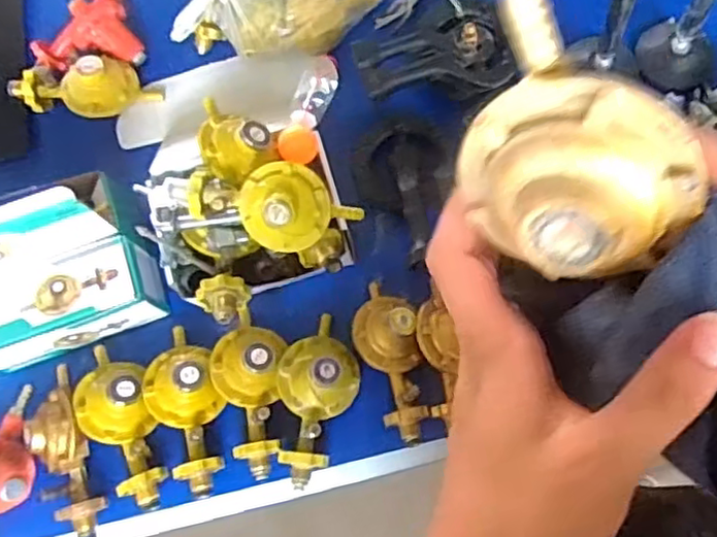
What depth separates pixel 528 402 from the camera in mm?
235

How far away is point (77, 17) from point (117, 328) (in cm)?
40.4

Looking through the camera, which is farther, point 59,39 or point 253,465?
point 59,39

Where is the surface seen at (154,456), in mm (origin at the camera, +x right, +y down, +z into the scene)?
(-205, 194, 735)

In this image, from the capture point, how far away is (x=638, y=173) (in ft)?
0.668

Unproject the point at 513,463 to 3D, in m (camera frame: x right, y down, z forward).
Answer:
(0.053, 0.067, 0.226)

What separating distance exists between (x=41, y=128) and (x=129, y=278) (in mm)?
291

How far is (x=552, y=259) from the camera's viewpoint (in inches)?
8.64

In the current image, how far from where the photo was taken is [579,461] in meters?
0.208

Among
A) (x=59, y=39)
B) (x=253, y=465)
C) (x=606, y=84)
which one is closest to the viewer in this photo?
(x=606, y=84)

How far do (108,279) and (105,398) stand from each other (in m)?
0.120

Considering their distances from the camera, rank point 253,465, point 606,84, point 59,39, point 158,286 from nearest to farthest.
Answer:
point 606,84
point 253,465
point 158,286
point 59,39

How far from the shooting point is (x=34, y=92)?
2.913 ft

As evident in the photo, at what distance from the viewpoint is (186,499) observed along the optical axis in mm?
713

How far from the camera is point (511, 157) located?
218mm

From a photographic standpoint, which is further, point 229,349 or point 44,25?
point 44,25

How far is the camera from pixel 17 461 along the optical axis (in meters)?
0.757

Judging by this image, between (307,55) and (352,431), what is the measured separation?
0.462 m

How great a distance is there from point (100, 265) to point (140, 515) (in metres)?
0.255

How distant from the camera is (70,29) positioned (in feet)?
2.983

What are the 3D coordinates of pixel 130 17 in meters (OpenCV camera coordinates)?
(-0.278, -0.313, 0.903)

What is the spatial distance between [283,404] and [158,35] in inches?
20.27

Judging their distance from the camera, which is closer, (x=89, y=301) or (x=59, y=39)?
(x=89, y=301)
